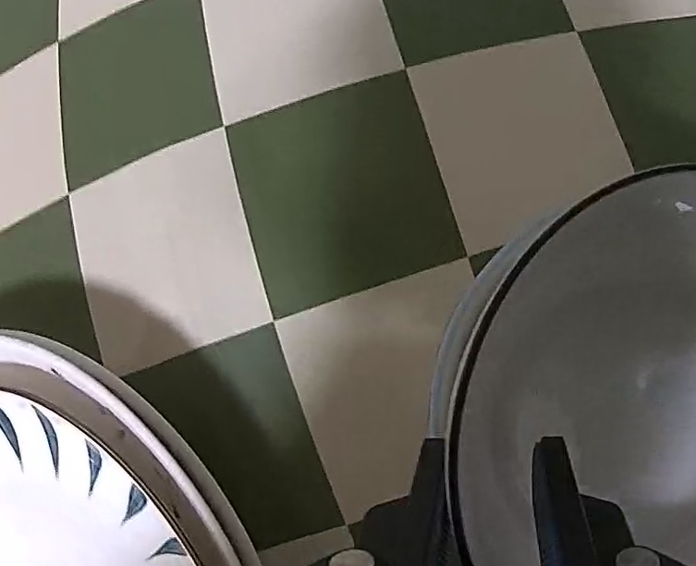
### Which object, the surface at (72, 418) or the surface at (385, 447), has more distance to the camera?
the surface at (385, 447)

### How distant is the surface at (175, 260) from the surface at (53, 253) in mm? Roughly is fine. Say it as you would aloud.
sixty-nine millimetres

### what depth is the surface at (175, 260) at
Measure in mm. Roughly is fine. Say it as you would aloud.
two hundred thirty-eight millimetres

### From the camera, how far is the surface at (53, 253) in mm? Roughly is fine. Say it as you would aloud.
two hundred forty-five millimetres

